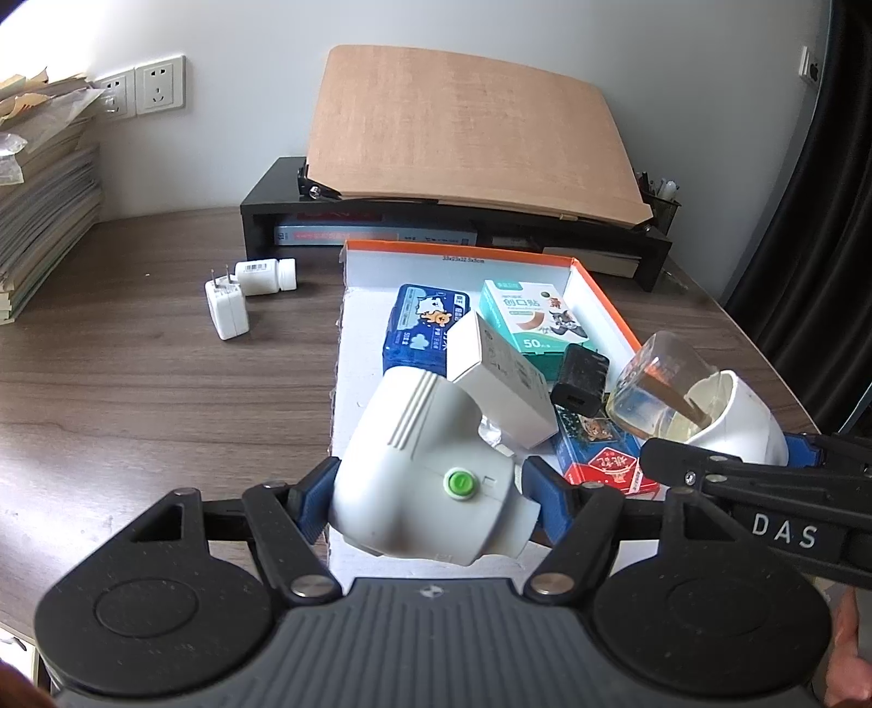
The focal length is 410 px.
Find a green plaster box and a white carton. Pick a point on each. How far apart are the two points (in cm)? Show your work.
Green plaster box: pixel (531, 321), depth ≈ 30.8 cm
White carton: pixel (507, 381), depth ≈ 22.1 cm
Offset in the image plane ≈ 5.7 cm
Depth offset = 30.8 − 22.1 = 8.7 cm
Straight-line distance = √(offset in the image plane² + depth offset²) = √(5.7² + 8.7²) = 10.4 cm
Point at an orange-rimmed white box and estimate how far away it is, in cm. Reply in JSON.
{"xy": [599, 297], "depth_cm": 33.4}
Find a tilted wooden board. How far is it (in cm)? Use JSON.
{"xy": [463, 125], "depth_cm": 38.3}
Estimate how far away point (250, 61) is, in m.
0.38
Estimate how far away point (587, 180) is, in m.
0.40
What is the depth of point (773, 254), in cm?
59.1
